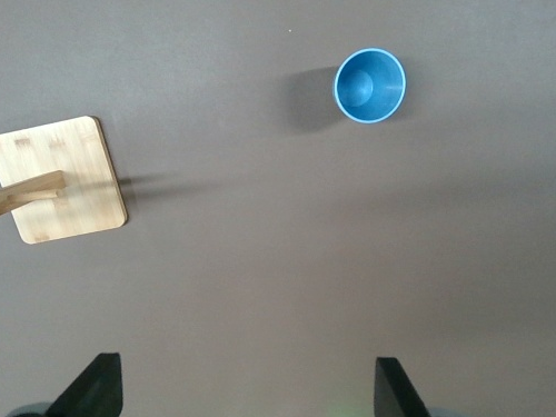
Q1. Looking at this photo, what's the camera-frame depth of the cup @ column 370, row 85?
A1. 57.9 cm

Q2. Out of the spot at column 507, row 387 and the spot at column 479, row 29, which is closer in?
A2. the spot at column 479, row 29

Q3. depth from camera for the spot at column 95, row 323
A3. 67.0 cm

